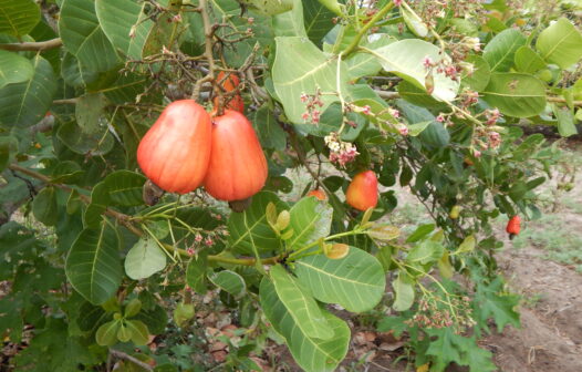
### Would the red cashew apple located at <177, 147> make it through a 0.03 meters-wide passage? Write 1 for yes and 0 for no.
0

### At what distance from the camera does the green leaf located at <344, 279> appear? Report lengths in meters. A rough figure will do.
The green leaf located at <344, 279> sits about 0.71 meters away.

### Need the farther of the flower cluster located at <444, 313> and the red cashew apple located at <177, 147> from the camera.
The flower cluster is the farther one.

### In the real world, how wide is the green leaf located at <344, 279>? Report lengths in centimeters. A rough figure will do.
My estimate is 5 centimeters.

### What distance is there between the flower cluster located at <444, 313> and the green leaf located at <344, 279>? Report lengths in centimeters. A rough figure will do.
Straight line: 26 centimeters.

